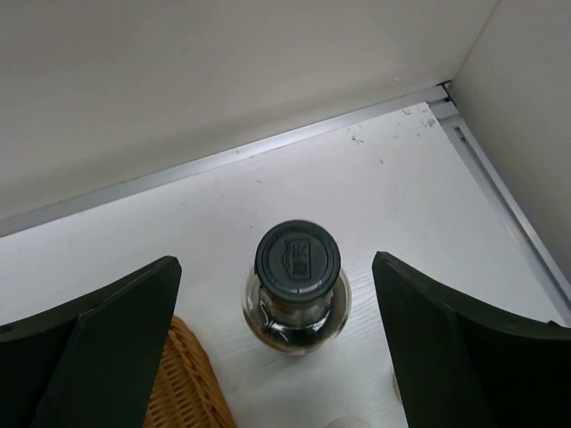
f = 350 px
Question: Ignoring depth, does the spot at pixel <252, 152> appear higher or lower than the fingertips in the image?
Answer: Higher

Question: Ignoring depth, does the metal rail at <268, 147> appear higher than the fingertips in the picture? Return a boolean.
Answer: True

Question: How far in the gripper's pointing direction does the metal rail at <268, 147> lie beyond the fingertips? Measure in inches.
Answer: 10.5 in

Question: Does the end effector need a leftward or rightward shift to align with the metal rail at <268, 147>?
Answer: Left

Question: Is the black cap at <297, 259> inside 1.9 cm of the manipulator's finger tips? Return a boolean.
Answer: False

